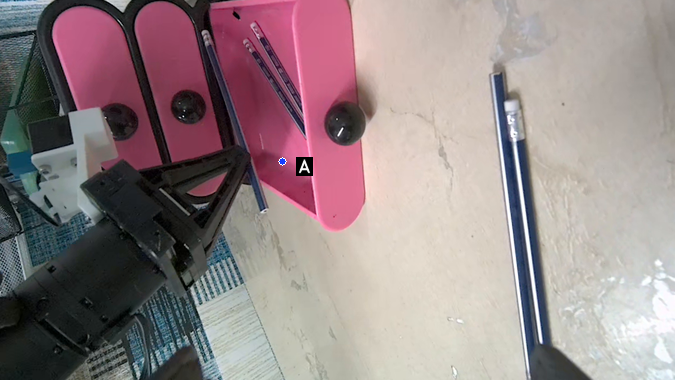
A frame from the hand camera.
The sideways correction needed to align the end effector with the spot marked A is 9.9 cm left.
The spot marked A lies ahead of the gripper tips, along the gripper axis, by 31.1 cm.
